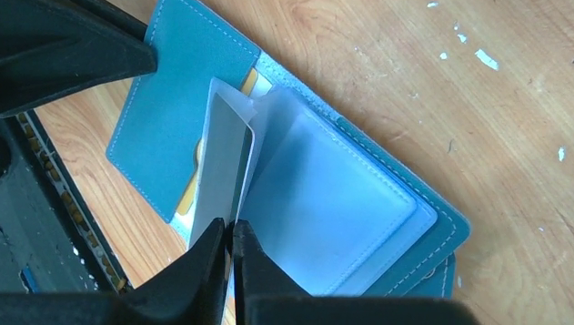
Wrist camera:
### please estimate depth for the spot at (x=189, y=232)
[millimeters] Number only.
192

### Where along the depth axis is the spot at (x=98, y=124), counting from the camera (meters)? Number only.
0.221

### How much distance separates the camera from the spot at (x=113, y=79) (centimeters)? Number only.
18.2

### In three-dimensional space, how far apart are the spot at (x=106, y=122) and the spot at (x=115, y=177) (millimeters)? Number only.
32

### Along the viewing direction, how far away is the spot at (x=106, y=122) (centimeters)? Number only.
21.7

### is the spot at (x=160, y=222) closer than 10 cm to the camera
No.

